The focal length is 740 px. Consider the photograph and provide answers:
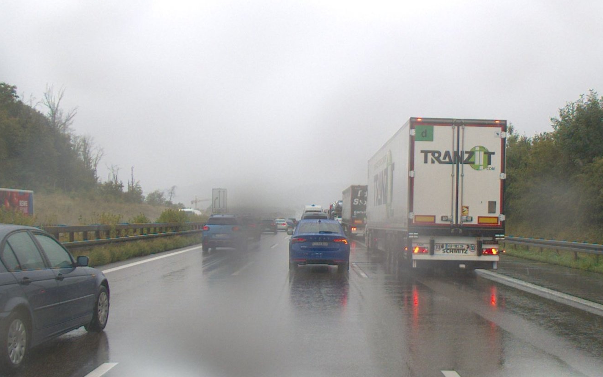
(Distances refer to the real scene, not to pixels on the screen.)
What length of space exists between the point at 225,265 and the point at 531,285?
53.0 ft

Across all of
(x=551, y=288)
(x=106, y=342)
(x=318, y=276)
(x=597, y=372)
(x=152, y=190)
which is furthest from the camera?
(x=152, y=190)

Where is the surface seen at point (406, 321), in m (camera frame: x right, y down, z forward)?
(2.75, 3.30, 19.15)

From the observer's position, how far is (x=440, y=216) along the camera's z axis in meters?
19.2

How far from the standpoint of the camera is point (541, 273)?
18.9 metres

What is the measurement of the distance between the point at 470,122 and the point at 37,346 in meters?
14.7

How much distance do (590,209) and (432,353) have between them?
28.5 metres

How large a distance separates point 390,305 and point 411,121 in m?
4.67

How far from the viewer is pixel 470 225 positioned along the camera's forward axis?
1929 centimetres

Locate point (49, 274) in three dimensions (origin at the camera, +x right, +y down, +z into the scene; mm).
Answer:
(-2725, 885, 8110)

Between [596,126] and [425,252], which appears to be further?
[596,126]

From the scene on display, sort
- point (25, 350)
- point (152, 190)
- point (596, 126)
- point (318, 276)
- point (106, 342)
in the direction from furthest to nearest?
point (152, 190) > point (596, 126) > point (318, 276) > point (106, 342) > point (25, 350)

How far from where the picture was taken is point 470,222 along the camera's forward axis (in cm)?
1926

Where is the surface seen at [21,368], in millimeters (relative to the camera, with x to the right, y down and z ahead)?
(-2492, 1531, 6671)

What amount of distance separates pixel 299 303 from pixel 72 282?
479 inches

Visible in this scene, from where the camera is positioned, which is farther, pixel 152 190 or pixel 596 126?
pixel 152 190

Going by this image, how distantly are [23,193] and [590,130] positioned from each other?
120 ft

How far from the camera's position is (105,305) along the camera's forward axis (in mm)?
9922

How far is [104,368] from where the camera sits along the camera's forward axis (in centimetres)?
762

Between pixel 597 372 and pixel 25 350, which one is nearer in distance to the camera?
pixel 25 350

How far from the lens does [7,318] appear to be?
651 cm

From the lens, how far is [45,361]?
6.66m

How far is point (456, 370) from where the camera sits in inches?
289
